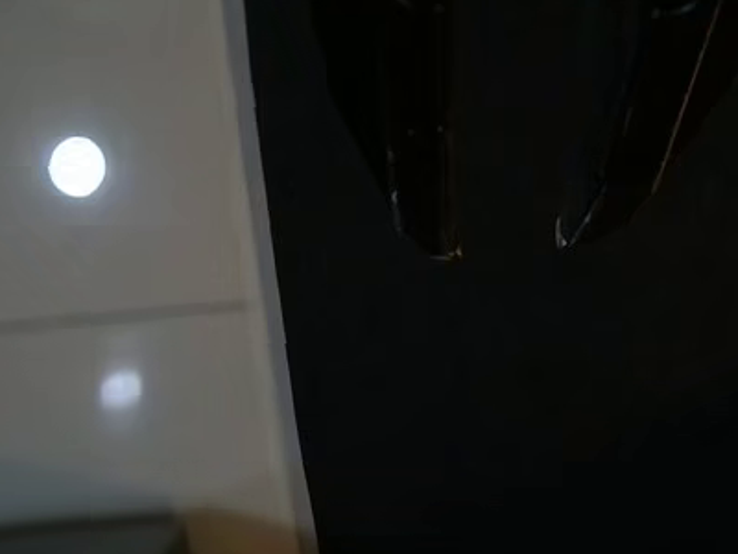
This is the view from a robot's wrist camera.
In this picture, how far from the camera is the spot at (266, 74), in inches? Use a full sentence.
The camera is separated from the spot at (266, 74) by 22.9 in.
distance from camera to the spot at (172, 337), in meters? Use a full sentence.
Relative to the camera, the spot at (172, 337) sits at a depth of 0.612 m.
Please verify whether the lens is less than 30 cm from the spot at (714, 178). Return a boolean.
False
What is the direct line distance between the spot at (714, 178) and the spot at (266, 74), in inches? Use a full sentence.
The Euclidean distance from the spot at (714, 178) to the spot at (266, 74) measures 14.2 in.
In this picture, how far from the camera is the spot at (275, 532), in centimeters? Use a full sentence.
The camera is separated from the spot at (275, 532) by 63.1 cm.
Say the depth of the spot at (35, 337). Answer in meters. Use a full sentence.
In this image, the depth of the spot at (35, 337) is roughly 0.620 m.
